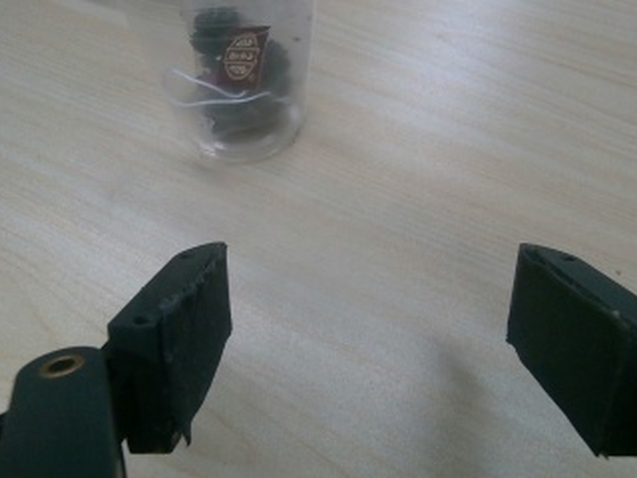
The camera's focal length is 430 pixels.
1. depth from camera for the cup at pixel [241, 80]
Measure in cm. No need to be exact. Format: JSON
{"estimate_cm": 14}
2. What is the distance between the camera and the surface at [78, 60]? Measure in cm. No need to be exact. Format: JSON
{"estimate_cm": 18}
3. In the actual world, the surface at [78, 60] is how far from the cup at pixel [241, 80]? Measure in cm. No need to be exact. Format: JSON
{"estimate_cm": 9}
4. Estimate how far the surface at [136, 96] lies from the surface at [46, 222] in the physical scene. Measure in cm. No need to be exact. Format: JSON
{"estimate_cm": 6}
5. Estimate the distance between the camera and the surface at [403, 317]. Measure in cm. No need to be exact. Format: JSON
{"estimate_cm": 13}
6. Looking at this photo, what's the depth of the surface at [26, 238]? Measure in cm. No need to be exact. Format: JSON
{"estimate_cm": 14}
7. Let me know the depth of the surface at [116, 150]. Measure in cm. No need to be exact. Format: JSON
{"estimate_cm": 16}
